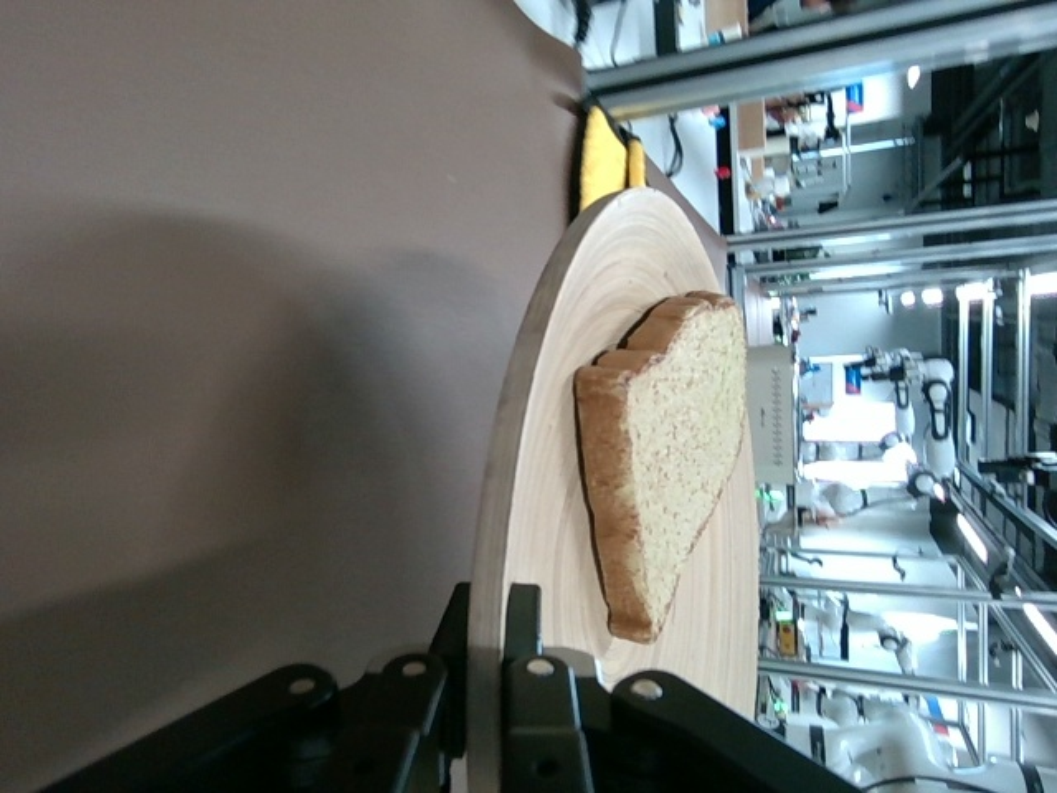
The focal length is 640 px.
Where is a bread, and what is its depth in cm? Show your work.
Pixel: (661, 456)
Endpoints: (659, 303), (659, 635)
Size in the image = 635 - 303 = 332 px
Real size ≈ 13.2 cm
Distance = focal length × real size / size in the image = 640 × 13.2 / 332 = 25.4 cm
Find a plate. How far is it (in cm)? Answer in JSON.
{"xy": [547, 430], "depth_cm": 19.8}
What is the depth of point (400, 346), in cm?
31.5
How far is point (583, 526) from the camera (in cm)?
22.9
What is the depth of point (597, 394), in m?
0.21
